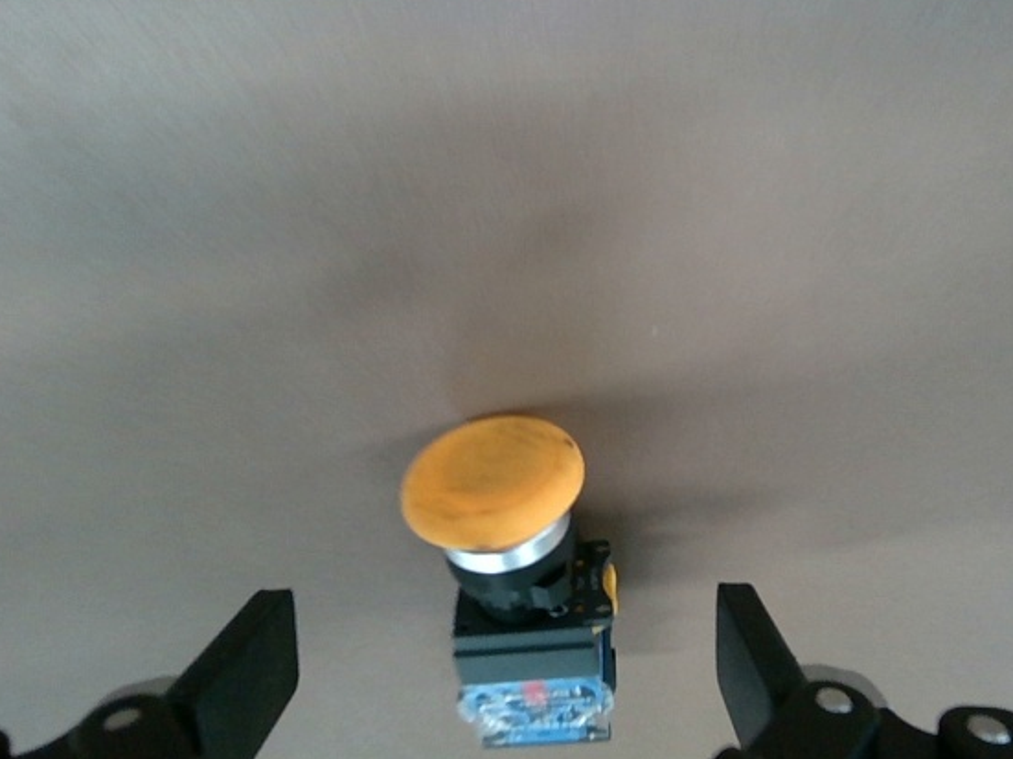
**Question:** Determine the physical width of the yellow-capped button at pixel column 495, row 480. Reply in plain English.
**Answer:** I'd estimate 1.5 inches.

